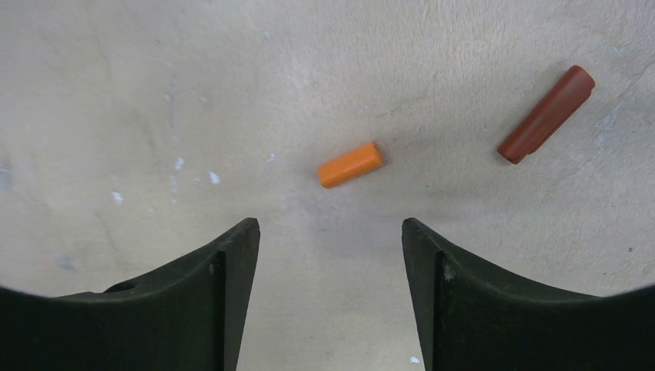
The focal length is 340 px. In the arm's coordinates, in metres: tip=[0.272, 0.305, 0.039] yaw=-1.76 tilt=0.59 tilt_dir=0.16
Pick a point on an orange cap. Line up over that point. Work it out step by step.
Orange cap: at (353, 164)
Spot straight below the gripper: (342, 202)
Offset right in the image ≈ 0.007 m
Offset up in the image ≈ 0.023 m
Image right, in the arm's axes = (cos(yaw), sin(yaw)) = (cos(-1.76), sin(-1.76)) = (-0.188, -0.982)
Image up, in the arm's axes = (-sin(yaw), cos(yaw)) = (0.982, -0.188)
Move = offset right × image right + offset up × image up = 0.007 × (-0.188, -0.982) + 0.023 × (0.982, -0.188) = (0.021, -0.011) m
Target = tip + move = (0.272, 0.305) + (0.021, -0.011) = (0.293, 0.294) m
Distance to move = √(0.021² + (-0.011)²) = 0.024 m
Lined up before the move (within 0.02 m)? 0.024 ≥ 0.02, so no
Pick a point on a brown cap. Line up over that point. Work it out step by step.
Brown cap: at (569, 93)
Spot straight below the gripper: (342, 202)
Offset right in the image ≈ 0.092 m
Offset up in the image ≈ 0.057 m
Image right, in the arm's axes = (cos(yaw), sin(yaw)) = (cos(-1.76), sin(-1.76)) = (-0.188, -0.982)
Image up, in the arm's axes = (-sin(yaw), cos(yaw)) = (0.982, -0.188)
Move = offset right × image right + offset up × image up = 0.092 × (-0.188, -0.982) + 0.057 × (0.982, -0.188) = (0.039, -0.101) m
Target = tip + move = (0.272, 0.305) + (0.039, -0.101) = (0.311, 0.204) m
Distance to move = √(0.039² + (-0.101)²) = 0.108 m
Lined up before the move (within 0.02 m)? 0.108 ≥ 0.02, so no
